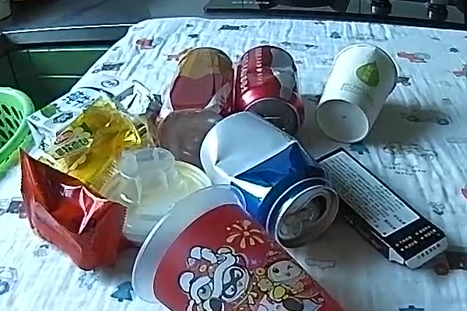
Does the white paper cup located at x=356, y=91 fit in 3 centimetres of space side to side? No.
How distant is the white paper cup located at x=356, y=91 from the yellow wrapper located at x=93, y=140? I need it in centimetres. 23.1 centimetres.
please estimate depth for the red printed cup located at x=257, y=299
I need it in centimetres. 23.8 centimetres.
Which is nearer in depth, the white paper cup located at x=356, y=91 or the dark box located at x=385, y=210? The dark box.
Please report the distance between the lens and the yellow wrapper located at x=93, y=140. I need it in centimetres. 37.5 centimetres.
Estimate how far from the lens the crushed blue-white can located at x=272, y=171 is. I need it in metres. 0.333 metres.
